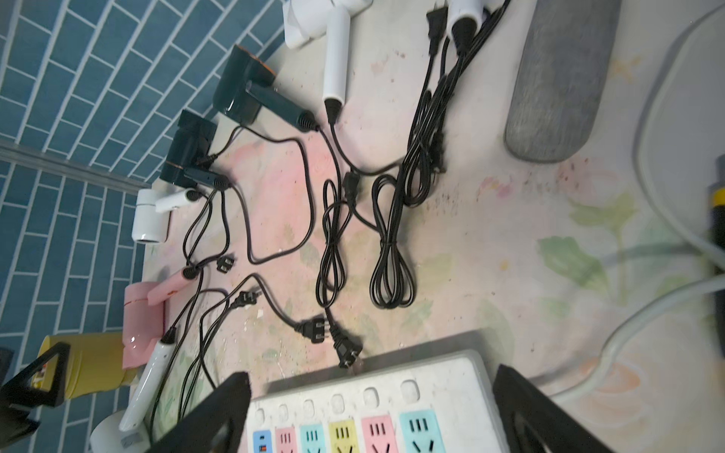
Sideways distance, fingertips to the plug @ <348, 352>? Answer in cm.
1.9 centimeters left or so.
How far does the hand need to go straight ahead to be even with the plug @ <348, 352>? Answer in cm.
Around 13.2 centimeters forward.
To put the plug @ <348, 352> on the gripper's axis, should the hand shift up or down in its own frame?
It's down in the gripper's frame.
